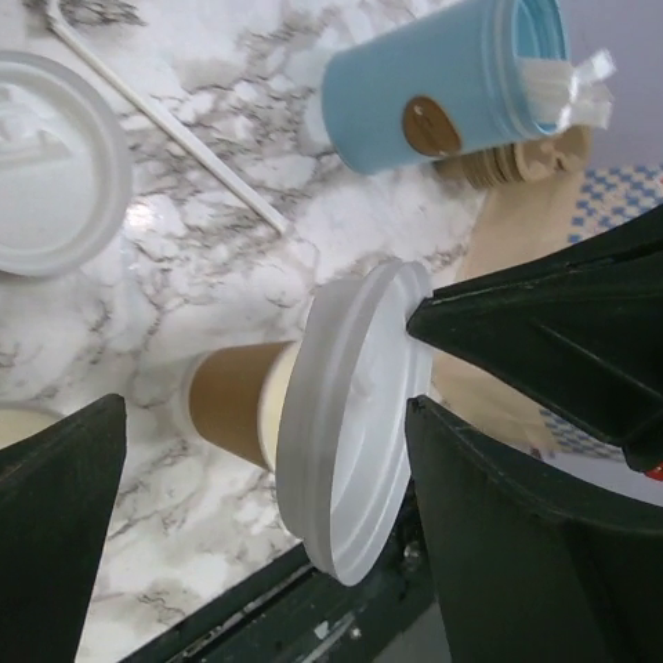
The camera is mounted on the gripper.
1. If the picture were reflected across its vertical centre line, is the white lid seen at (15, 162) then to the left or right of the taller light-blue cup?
right
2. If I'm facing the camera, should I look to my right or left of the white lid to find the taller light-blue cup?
left
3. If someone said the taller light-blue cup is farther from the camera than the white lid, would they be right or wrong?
right
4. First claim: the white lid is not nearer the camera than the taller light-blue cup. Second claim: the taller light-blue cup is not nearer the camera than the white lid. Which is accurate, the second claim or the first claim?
the second claim
